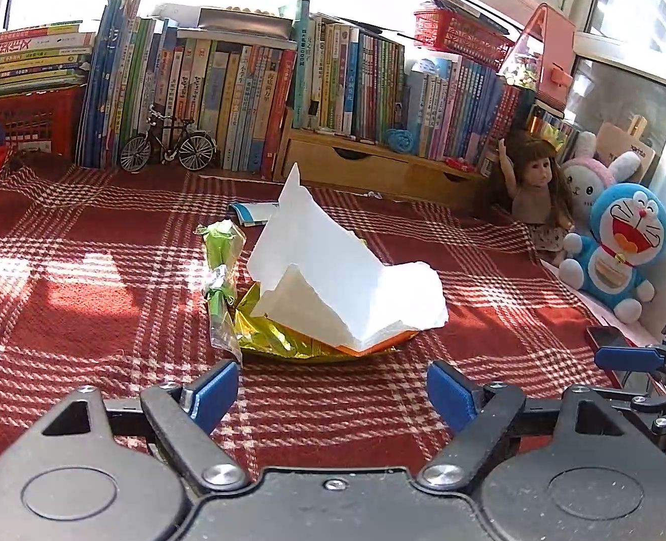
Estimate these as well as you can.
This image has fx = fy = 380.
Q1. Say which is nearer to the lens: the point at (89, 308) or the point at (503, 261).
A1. Of the point at (503, 261) and the point at (89, 308), the one nearer the lens is the point at (89, 308).

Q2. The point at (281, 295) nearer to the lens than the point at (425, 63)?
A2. Yes

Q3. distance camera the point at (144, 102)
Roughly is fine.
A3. The point at (144, 102) sits 524 millimetres from the camera.

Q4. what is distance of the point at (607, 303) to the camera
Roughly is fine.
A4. The point at (607, 303) appears at a camera distance of 575 millimetres.

